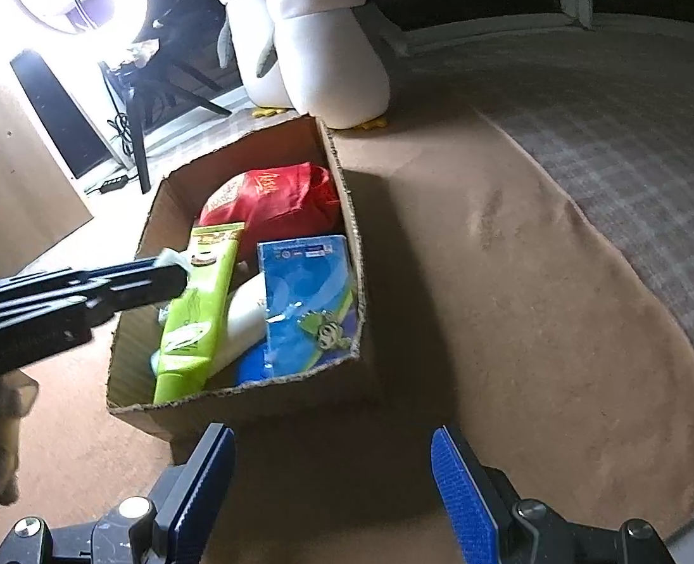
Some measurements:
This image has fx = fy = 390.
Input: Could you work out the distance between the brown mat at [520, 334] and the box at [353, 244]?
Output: About 4.8 inches.
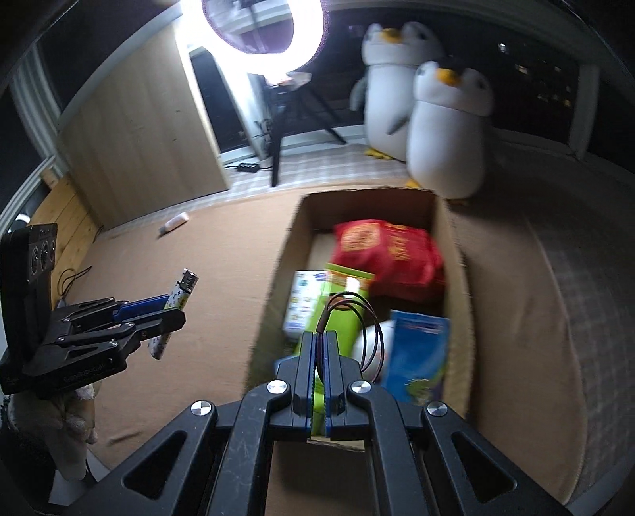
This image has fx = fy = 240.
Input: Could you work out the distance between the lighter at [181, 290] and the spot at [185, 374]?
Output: About 6.4 inches.
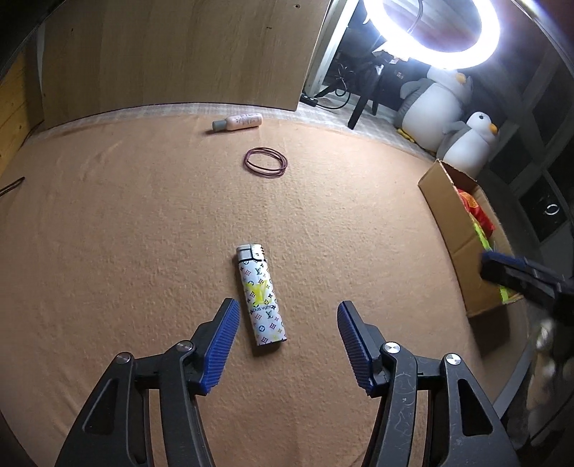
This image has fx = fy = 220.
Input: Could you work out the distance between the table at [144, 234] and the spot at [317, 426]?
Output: About 8.8 inches.
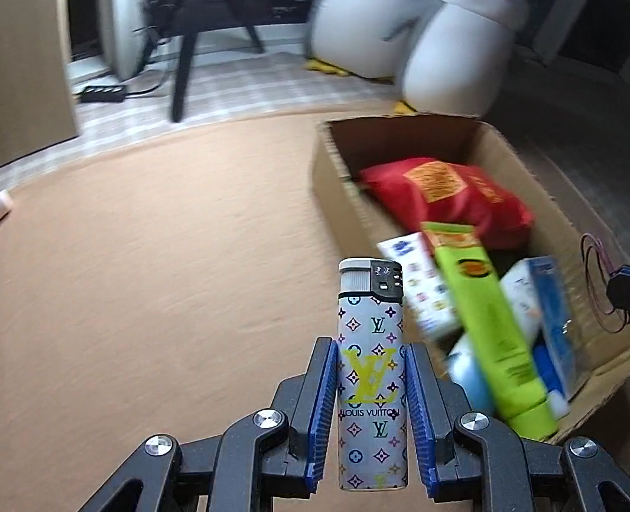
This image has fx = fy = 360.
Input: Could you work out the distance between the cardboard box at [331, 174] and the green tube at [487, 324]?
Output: About 5.8 inches.
